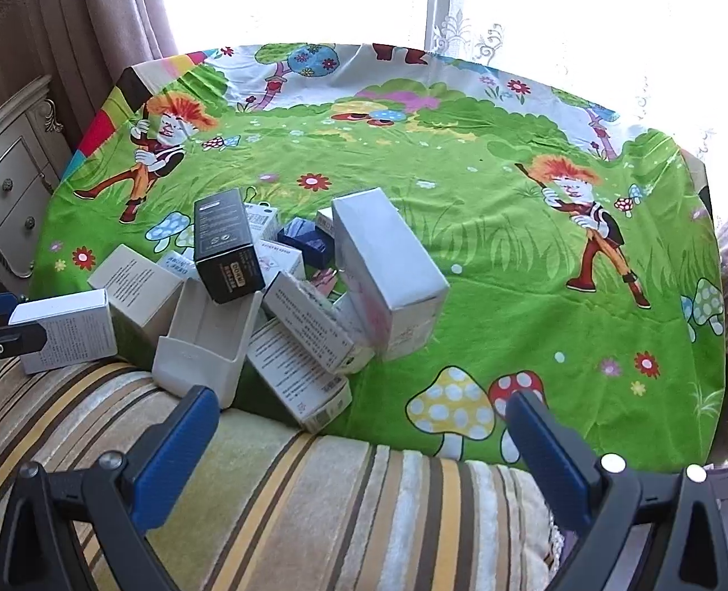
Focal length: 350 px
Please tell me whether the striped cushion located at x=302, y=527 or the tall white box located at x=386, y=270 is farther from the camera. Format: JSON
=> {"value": "tall white box"}
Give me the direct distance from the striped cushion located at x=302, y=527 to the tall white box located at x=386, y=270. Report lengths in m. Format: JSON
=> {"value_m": 0.135}
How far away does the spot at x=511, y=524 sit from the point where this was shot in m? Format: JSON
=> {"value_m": 0.147}
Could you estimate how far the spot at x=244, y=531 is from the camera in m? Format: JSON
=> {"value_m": 0.122}
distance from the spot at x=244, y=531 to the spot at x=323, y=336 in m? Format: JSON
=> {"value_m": 0.119}
